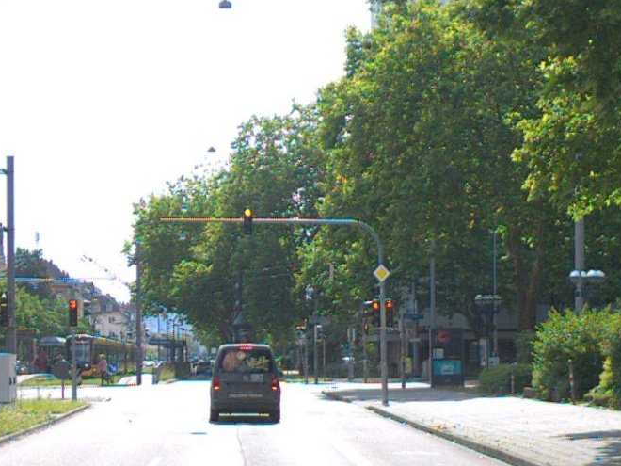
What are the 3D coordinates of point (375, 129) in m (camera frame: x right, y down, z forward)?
(2.98, -4.45, 69.54)

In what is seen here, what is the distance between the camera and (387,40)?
227 ft

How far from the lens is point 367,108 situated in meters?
63.5

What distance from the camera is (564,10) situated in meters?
24.3

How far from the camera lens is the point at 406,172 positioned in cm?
6141

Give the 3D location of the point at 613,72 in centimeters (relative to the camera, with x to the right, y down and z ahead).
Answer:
(481, -242, 2428)

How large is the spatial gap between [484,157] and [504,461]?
3882cm

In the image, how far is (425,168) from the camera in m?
60.2

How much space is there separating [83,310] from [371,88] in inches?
797

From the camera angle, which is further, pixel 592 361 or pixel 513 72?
pixel 513 72

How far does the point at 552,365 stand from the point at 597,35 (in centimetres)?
2089

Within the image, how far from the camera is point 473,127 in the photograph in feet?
202

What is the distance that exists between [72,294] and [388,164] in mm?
19215

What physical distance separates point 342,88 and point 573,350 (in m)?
24.7

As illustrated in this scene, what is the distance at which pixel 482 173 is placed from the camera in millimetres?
67776

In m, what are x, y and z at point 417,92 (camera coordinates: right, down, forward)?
(4.27, -5.31, 61.27)

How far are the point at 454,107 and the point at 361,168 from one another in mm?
9566

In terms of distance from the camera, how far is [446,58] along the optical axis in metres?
61.4

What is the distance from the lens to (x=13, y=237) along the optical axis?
1904 inches
